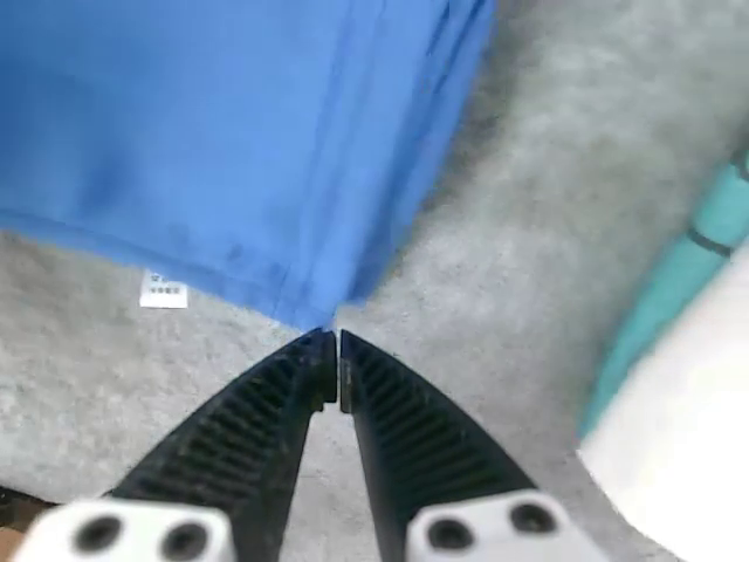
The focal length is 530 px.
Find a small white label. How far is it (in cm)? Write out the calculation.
Position in the image: (162, 289)
Endpoints: (139, 289), (187, 289)
Apparent size = 187 - 139 = 48 px
True size ≈ 1.8 cm
Distance = focal length * true size / apparent size = 530 * 1.8 / 48 = 19.9 cm
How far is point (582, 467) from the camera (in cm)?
22.3
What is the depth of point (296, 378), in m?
0.114
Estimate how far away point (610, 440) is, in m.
0.148
